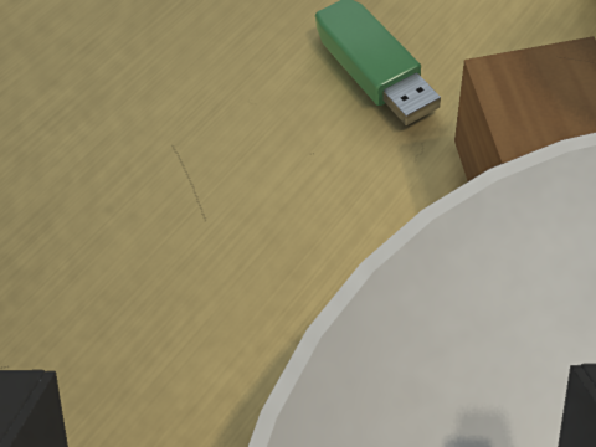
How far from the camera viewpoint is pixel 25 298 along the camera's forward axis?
0.593ft

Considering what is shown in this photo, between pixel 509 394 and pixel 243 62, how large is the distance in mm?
130

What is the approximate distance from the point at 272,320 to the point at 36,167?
9.0 cm

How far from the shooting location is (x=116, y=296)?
178mm

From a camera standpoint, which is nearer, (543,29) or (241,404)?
(241,404)

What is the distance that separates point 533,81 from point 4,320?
0.476 ft

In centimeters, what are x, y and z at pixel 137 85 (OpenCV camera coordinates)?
(-5.1, -4.4, 21.7)

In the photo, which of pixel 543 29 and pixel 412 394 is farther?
pixel 543 29

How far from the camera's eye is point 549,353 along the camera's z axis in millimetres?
145

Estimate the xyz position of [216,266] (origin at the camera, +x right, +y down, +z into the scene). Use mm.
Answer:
(-21, 11, 179)

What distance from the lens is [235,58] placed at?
0.22 metres

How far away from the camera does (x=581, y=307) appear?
0.15m

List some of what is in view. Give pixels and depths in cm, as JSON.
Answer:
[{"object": "block", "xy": [534, 102], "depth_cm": 15.4}, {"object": "plug", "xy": [376, 60], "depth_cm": 19.7}]

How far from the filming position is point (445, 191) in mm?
182

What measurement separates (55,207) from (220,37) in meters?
0.08

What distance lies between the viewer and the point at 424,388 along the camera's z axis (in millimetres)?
136

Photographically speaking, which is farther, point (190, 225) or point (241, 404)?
point (190, 225)

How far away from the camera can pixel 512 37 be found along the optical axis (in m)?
0.21
